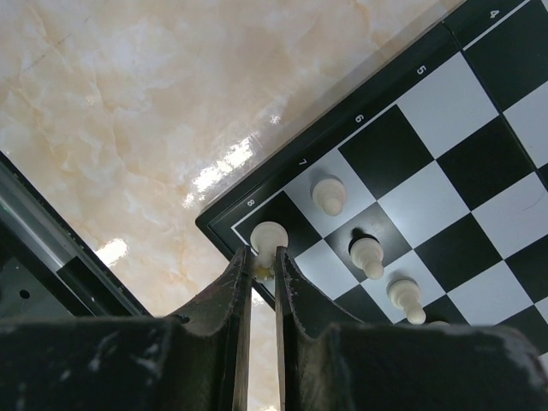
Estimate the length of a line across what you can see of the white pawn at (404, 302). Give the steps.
Actual span ≈ 1.3 cm
Opposite edges: (394, 306), (419, 299)
Span in pixels = √((419 - 394)² + (306 - 299)²) = 26 px
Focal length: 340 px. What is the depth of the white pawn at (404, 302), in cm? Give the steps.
Distance from the camera = focal length · actual span / span in pixels = 340 · 1.3 / 26 = 17.0 cm
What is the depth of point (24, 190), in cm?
18.9
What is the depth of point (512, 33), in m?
0.14
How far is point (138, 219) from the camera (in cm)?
18.9
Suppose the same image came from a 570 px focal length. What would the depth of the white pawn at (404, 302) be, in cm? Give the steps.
Distance from the camera = focal length · actual span / span in pixels = 570 · 1.3 / 26 = 28.5 cm
